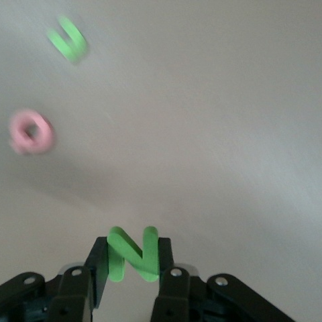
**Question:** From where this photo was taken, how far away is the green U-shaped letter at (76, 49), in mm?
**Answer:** About 220 mm from the camera.

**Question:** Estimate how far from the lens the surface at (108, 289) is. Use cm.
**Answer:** 25.9 cm, roughly.

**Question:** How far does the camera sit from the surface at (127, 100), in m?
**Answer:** Close to 0.231 m.

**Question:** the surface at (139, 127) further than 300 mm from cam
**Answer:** No

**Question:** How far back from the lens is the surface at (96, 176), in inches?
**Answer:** The surface at (96, 176) sits about 9.4 in away.

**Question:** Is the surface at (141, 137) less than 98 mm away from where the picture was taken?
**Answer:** No

